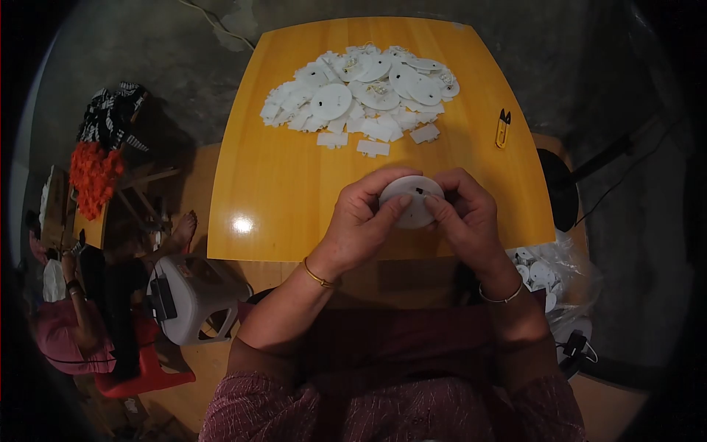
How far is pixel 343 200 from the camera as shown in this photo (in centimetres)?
20.9

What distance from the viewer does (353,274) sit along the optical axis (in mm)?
771

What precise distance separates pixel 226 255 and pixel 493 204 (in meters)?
0.366

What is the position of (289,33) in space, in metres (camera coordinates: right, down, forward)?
(-0.174, -0.464, 0.440)

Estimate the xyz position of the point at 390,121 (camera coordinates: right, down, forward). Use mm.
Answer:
(55, -141, 337)

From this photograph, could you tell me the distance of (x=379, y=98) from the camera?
315mm

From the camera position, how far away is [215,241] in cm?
32.1

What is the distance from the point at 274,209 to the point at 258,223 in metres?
0.033

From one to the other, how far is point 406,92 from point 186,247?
1072 millimetres

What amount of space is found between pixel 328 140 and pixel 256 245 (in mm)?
194

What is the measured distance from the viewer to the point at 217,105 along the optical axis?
72.4cm

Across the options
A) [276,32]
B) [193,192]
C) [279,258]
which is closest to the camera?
[279,258]

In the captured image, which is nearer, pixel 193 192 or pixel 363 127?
pixel 363 127

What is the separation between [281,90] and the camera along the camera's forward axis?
36.1 cm

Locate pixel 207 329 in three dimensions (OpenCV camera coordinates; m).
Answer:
(-0.668, 0.539, 0.756)

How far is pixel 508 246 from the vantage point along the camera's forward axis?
0.944 feet

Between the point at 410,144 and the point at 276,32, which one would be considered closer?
the point at 410,144

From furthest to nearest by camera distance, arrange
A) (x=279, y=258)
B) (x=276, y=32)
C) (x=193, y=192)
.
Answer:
(x=193, y=192) > (x=276, y=32) > (x=279, y=258)

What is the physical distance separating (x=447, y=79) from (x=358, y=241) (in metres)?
0.335

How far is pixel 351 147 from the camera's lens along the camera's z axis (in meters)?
0.337

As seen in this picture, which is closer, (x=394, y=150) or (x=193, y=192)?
(x=394, y=150)

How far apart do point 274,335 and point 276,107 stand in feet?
1.183

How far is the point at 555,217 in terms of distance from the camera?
1139 millimetres
